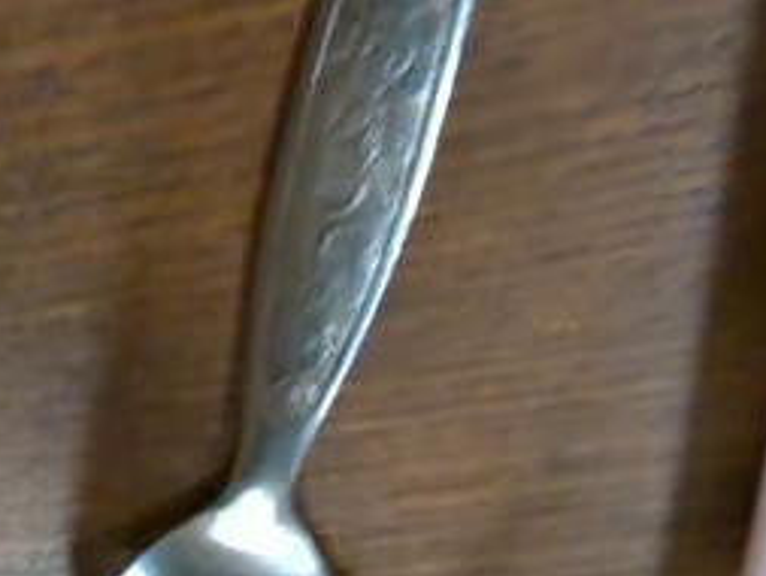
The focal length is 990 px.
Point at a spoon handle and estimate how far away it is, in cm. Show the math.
Position in the image: (395, 13)
Opposite edges: (283, 141), (423, 181)
Span in the image = √((423 - 283)² + (181 - 141)²) = 146 px
True span ≈ 1.2 cm
Distance from the camera = focal length · true span / span in the image = 990 · 1.2 / 146 = 8.1 cm
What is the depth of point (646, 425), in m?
0.089
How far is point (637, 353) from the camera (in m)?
0.086
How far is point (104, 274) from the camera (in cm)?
8.7
